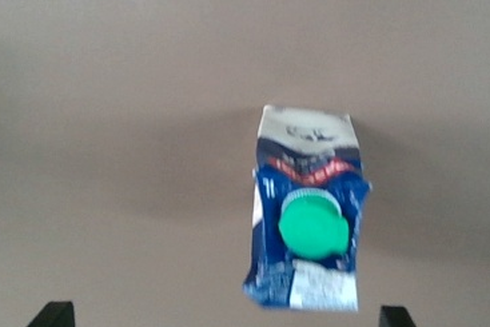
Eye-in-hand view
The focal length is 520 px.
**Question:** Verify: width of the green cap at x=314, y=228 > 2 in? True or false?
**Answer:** false

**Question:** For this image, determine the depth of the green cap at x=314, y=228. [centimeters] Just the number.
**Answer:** 26.5

